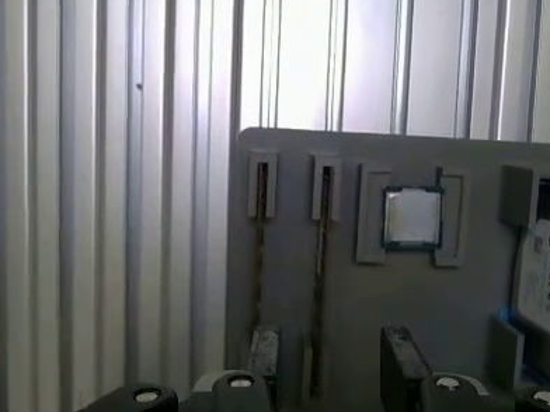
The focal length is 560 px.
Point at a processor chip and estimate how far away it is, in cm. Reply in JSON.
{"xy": [413, 216], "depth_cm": 32.0}
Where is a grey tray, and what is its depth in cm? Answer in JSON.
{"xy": [473, 171], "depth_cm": 33.0}
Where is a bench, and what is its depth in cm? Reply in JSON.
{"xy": [54, 201], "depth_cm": 33.2}
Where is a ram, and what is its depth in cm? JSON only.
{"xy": [319, 271], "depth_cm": 32.9}
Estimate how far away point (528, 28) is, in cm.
33.2
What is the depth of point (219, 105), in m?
0.330
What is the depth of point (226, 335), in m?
0.341
